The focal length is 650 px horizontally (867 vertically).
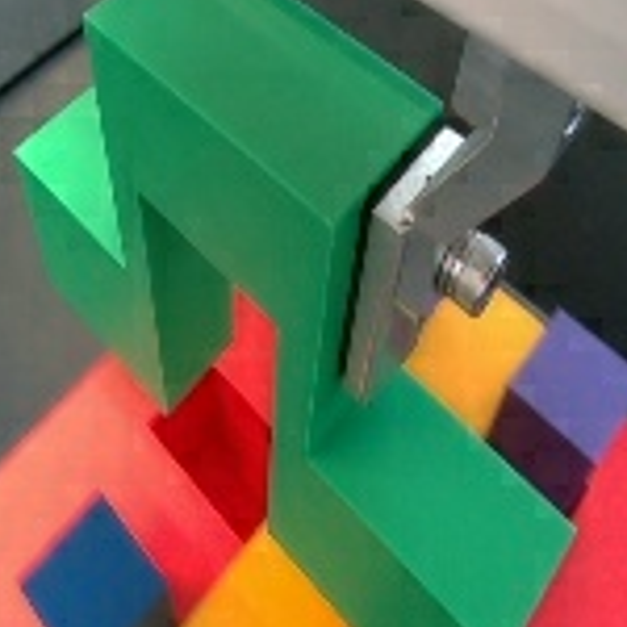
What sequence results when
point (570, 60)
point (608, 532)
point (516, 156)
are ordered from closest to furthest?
point (570, 60) < point (516, 156) < point (608, 532)

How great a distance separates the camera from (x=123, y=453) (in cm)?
24.7

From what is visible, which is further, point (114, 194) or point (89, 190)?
point (89, 190)

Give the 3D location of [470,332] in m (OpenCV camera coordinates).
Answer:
(0.056, 0.006, 0.248)

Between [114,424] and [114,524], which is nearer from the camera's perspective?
[114,524]

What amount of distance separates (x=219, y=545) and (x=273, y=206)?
0.145m

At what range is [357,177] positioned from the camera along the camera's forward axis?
4.32 inches

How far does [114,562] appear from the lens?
17.0 centimetres

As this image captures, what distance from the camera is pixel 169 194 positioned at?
0.444 ft

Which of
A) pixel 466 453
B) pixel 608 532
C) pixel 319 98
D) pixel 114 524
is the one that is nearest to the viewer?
pixel 319 98

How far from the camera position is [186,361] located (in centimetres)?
19.2

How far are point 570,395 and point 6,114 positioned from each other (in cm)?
36.4

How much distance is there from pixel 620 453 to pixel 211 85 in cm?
20.7

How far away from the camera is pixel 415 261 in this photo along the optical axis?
0.112 m

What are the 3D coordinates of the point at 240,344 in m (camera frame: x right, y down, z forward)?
(-0.031, 0.010, 0.274)

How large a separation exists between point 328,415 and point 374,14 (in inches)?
12.10

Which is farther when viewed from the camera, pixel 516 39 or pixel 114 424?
pixel 114 424

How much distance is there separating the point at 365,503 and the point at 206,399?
5.86 inches

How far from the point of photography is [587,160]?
0.310 metres

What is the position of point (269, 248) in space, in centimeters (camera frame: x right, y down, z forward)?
(-0.8, -0.9, 11.9)

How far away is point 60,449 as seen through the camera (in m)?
0.246

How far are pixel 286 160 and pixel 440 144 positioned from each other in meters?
0.027

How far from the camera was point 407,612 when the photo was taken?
148 millimetres
